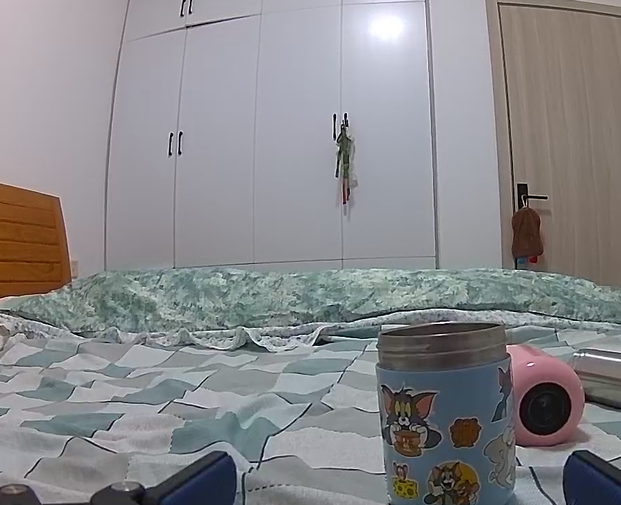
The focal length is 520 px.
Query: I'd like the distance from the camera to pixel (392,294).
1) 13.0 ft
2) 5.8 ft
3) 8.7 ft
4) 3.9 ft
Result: 4
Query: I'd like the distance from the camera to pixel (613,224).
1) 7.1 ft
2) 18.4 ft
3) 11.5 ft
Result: 1
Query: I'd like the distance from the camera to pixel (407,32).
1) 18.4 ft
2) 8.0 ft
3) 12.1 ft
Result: 2
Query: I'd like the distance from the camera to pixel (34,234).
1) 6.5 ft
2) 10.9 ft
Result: 1
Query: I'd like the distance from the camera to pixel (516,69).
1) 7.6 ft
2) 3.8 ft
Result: 1
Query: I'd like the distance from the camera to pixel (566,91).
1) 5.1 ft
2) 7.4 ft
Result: 2
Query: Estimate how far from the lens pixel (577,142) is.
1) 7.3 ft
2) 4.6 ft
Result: 1
